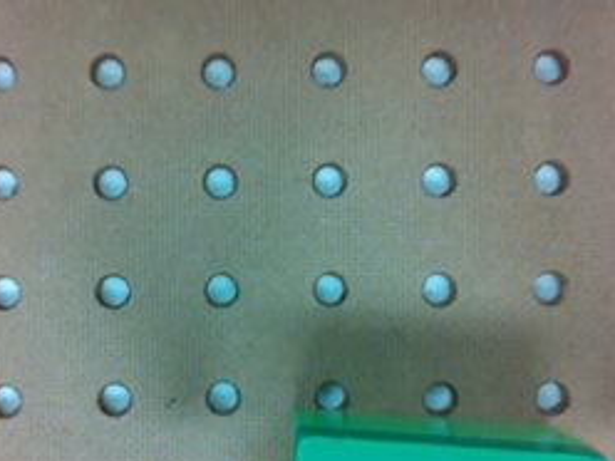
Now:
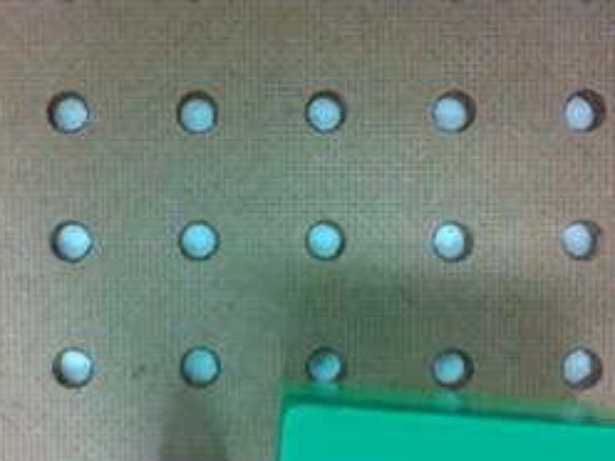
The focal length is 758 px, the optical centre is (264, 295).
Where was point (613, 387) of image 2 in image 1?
[580, 414]
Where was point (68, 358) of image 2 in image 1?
[110, 391]
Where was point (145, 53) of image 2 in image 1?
[175, 132]
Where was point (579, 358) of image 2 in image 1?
[549, 388]
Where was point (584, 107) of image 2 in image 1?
[551, 174]
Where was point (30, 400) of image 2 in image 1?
[78, 427]
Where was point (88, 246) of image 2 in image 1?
[127, 295]
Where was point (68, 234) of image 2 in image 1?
[110, 285]
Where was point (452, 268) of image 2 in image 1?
[439, 313]
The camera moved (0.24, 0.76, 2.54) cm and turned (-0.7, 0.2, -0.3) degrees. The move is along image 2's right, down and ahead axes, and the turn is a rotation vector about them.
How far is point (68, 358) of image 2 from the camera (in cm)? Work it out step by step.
Match in image 1: (110, 391)
Lens distortion: small
Corrected for the turn = (110, 391) rotated by (0.7, -0.2, 0.3) degrees = (107, 381)
Shift in x = 107 - 68 = 39 px
Pixels from centre = 107 - 264 = -157 px
Depth = (focal length · move right - pixels from centre · move ahead) / shift = (758 · 0.24 - (-157) · 2.54) / 39 = (181.92 - (-398.78)) / 39 = 580.7 / 39 = 14.9 cm
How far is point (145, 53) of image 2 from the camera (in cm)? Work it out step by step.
Match in image 1: (175, 132)
Lens distortion: small
Corrected for the turn = (175, 132) rotated by (0.7, -0.2, 0.3) degrees = (173, 122)
Shift in y = 122 - 53 = 69 px
Pixels from centre = 122 - 295 = -173 px
Depth = (focal length · move down - pixels from centre · move ahead) / shift = (758 · 0.76 - (-173) · 2.54) / 69 = (576.08 - (-439.42)) / 69 = 1015.5 / 69 = 14.7 cm
